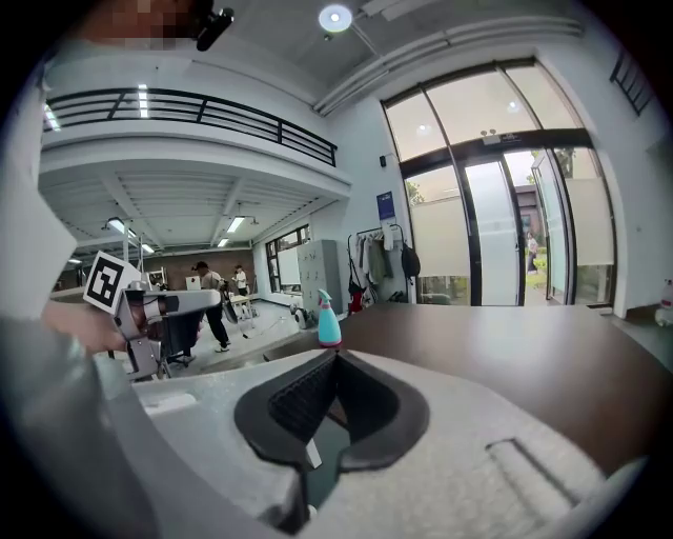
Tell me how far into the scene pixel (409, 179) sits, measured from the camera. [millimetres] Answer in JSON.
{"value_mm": 2404}
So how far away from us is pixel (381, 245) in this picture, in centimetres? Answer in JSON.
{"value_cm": 233.0}
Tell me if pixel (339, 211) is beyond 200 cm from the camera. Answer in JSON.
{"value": true}
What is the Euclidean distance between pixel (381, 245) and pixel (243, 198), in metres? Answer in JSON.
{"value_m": 2.715}
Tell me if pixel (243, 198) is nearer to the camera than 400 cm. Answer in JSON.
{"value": true}
